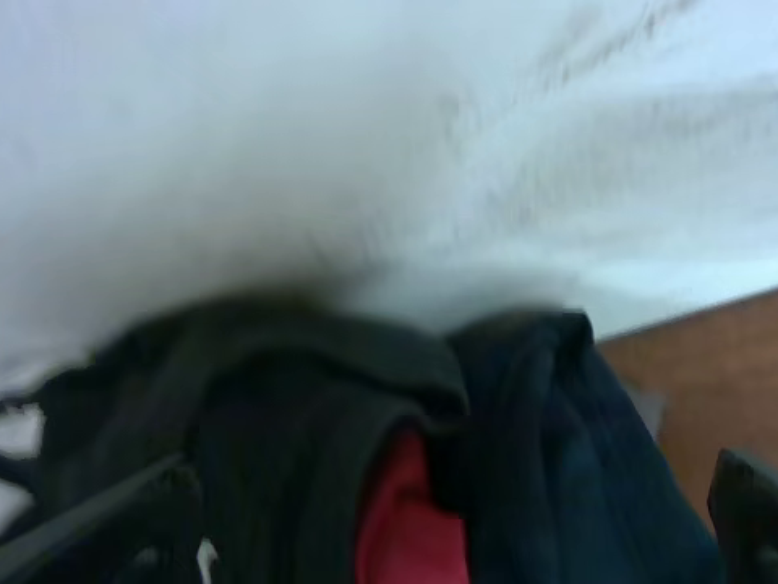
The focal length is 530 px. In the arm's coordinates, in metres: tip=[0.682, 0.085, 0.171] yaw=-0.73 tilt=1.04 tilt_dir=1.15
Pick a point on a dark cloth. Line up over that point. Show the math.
Dark cloth: pixel (553, 477)
Going straight down, the gripper lands at: (591, 526)
Offset right in the picture ≈ -0.009 m
Offset up in the picture ≈ 0.015 m
Picture right, in the arm's axes = (cos(yaw), sin(yaw)) = (cos(-0.73), sin(-0.73)) = (0.745, -0.667)
Picture up, in the arm's axes = (-sin(yaw), cos(yaw)) = (0.667, 0.745)
Move = offset right × picture right + offset up × picture up = -0.009 × (0.745, -0.667) + 0.015 × (0.667, 0.745) = (0.003, 0.017) m
Goal = tip + move = (0.682, 0.085) + (0.003, 0.017) = (0.685, 0.102) m
Length of the move = √(0.003² + 0.017²) = 0.017 m
Lined up before moving (within 0.02 m)? 0.017 < 0.02, so yes
